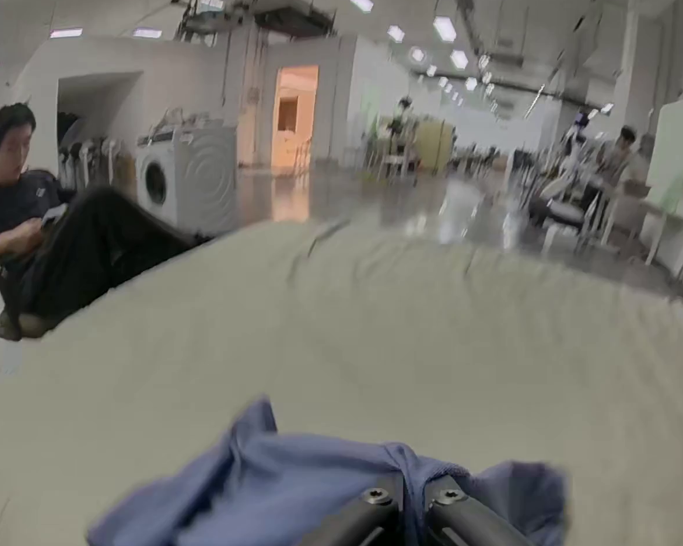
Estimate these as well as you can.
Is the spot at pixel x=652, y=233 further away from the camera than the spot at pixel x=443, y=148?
no

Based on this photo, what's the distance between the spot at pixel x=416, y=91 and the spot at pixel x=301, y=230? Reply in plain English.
They're about 6.92 m apart.

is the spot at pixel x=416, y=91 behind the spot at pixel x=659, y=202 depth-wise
yes

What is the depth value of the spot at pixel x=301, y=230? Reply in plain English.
I'd estimate 0.99 m.

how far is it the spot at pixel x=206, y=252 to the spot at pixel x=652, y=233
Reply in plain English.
Just about 4.99 m.

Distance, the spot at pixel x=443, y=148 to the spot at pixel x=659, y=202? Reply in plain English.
Estimated: 4.37 m.

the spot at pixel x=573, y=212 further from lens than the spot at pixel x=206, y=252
yes

